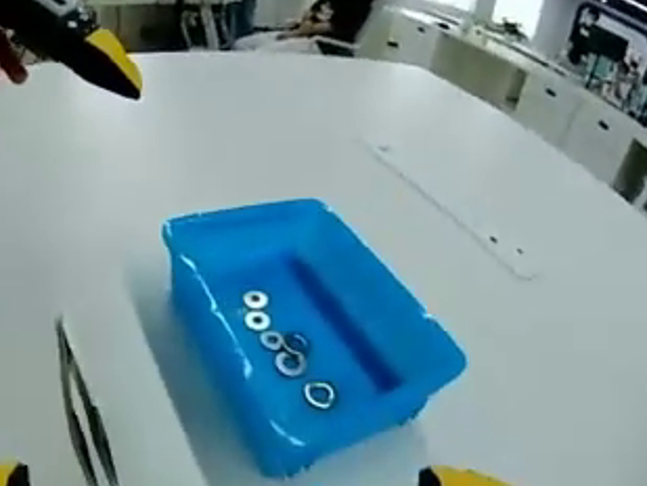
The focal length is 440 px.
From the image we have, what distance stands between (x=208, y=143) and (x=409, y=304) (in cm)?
32.5

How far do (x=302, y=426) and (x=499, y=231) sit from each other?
354 millimetres

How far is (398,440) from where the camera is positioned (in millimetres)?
242

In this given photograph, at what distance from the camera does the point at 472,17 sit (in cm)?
488.4

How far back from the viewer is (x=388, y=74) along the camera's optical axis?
100.5 centimetres

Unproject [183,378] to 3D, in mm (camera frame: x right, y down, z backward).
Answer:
(-80, 79, -239)

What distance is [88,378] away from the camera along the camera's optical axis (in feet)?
0.72

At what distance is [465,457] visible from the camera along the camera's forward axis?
0.24 m

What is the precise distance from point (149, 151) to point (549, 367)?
17.40 inches

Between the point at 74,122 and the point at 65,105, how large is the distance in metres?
0.07

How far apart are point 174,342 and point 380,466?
5.70 inches

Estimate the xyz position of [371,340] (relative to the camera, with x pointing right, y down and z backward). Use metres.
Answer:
(0.033, 0.064, -0.289)

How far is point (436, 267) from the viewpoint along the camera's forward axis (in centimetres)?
39.6

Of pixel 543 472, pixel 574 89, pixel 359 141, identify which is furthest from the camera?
pixel 574 89

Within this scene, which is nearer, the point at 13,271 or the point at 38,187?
the point at 13,271

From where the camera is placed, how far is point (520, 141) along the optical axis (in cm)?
85.4

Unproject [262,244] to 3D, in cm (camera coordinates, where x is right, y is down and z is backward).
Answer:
(-4.4, 0.1, -32.2)

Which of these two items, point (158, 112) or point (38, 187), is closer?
point (38, 187)

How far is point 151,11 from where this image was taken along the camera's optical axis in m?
2.08

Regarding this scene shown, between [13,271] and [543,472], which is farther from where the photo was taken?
[13,271]

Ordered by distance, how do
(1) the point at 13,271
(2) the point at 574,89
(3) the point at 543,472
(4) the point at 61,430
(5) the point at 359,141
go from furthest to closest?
1. (2) the point at 574,89
2. (5) the point at 359,141
3. (1) the point at 13,271
4. (3) the point at 543,472
5. (4) the point at 61,430

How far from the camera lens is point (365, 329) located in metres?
0.29

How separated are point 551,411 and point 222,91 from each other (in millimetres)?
607
